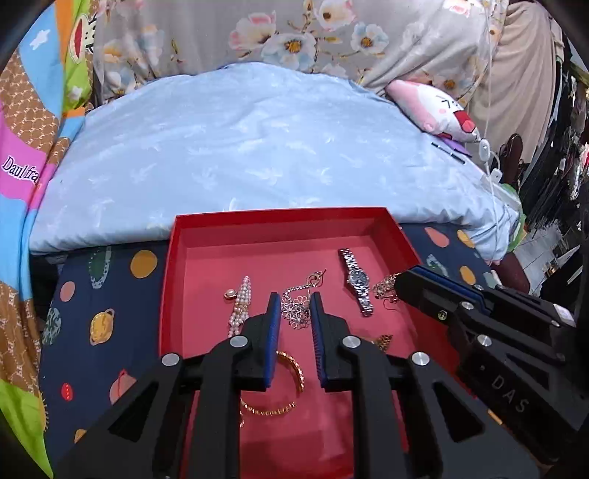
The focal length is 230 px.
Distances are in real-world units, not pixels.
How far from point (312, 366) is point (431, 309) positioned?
12.0cm

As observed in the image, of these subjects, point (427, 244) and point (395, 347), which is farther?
point (427, 244)

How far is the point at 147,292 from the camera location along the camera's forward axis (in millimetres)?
193

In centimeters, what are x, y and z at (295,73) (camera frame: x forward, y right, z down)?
(73.0, 0.4, -66.5)

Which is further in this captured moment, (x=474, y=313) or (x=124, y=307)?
(x=124, y=307)

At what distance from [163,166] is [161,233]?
0.121 meters

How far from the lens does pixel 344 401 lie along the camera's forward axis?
0.506 feet

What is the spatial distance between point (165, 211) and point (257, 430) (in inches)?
9.18

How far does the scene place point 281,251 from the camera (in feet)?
0.821

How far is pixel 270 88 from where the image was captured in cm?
62.3

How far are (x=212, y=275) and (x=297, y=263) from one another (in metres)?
0.091

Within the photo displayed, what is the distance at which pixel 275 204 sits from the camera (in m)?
0.256

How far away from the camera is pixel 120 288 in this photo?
0.614 ft

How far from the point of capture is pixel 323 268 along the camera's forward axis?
0.246 m

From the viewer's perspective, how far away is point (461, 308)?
8.2 centimetres

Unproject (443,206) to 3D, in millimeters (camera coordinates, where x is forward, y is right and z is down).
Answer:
(324, 254, -56)

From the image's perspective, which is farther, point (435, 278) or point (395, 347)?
point (395, 347)

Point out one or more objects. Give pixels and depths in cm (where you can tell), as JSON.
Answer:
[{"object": "pearl strand", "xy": [239, 308]}, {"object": "gold bangle", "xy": [296, 371]}, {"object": "red shallow box", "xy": [280, 220], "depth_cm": 23.7}, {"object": "silver flower necklace", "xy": [294, 313]}, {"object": "silver watch", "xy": [355, 281], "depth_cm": 22.9}, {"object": "light blue duvet", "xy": [258, 147], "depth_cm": 33.7}]
